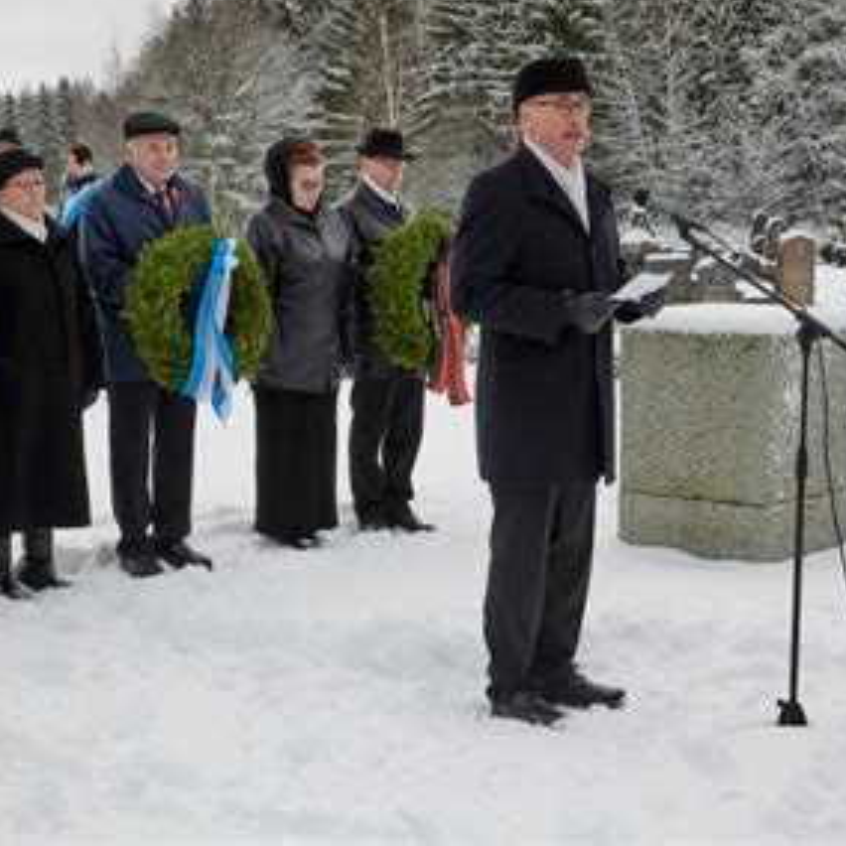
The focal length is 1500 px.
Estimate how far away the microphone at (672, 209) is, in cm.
452.9
